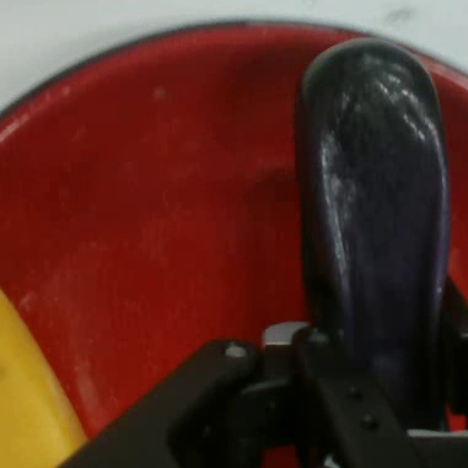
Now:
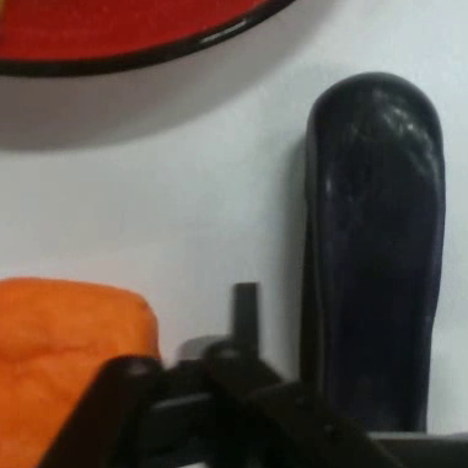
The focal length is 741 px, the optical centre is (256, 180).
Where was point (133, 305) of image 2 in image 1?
out of view
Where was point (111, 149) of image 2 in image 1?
out of view
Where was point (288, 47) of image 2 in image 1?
out of view
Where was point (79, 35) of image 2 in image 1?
out of view
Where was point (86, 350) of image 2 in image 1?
out of view
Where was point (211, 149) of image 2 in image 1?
out of view
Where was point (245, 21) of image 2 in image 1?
out of view
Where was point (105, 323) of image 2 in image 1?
out of view
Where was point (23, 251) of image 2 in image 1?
out of view
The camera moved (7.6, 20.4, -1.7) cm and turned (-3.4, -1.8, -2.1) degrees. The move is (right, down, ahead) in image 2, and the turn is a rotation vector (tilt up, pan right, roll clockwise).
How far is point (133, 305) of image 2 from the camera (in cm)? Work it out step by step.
Match in image 1: out of view, so can't triangulate
Estimated depth ≈ 19.1 cm
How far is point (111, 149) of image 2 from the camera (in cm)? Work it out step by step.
Match in image 1: out of view, so can't triangulate
Estimated depth ≈ 24.6 cm
